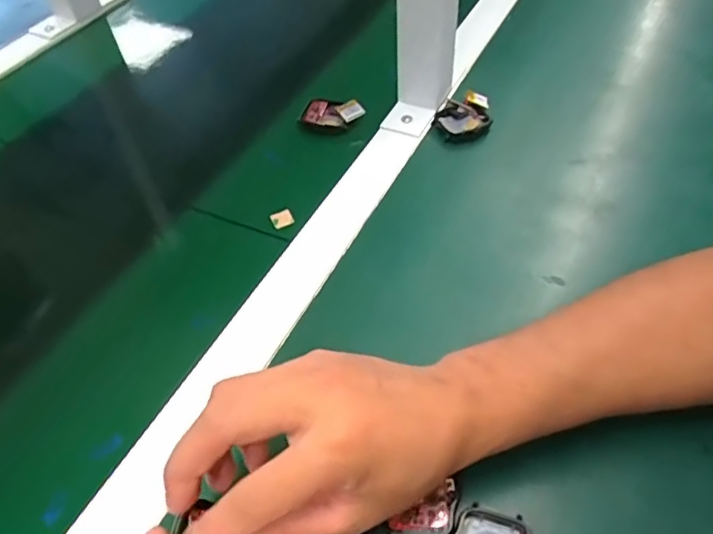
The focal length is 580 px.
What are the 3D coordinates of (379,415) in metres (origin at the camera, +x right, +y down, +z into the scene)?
(0.010, 0.063, 0.247)

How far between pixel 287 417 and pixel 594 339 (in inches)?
6.36

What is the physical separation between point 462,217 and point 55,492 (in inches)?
25.94

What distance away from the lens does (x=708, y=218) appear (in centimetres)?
42.4

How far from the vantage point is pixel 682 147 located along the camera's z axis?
0.468 m

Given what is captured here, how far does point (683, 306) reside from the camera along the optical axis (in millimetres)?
297

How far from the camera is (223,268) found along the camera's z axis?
82.4 cm

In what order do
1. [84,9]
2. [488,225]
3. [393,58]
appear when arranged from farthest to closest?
[84,9]
[393,58]
[488,225]

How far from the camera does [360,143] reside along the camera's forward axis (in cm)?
52.8

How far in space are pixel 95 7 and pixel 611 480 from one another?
2.272ft

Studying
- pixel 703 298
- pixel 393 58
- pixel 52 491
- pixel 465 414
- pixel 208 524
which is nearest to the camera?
pixel 208 524

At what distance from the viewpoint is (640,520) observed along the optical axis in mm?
294

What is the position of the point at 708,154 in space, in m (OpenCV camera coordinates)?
(0.288, -0.092, 0.455)

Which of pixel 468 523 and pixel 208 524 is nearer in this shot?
pixel 208 524

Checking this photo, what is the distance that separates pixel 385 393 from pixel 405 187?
0.700 feet

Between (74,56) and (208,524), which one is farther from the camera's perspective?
(74,56)

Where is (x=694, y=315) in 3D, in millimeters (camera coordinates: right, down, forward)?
(177, 25, 293)

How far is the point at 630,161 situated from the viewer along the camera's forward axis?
18.41 inches

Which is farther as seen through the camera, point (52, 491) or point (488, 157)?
point (52, 491)

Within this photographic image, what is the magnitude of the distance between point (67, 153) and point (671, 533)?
4.332ft

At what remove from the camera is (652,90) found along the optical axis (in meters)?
0.505

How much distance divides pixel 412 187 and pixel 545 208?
0.337 ft

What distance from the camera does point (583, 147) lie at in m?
0.479
